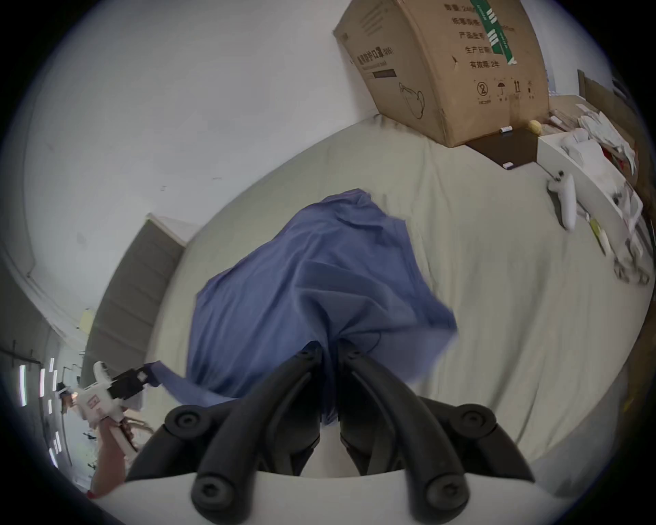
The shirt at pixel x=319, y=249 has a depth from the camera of 35 cm.
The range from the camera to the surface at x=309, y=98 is 68 cm.
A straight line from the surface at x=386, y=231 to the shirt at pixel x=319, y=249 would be 12 cm long.
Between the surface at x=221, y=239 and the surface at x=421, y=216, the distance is 76 cm.
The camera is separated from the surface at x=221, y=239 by 75 cm.
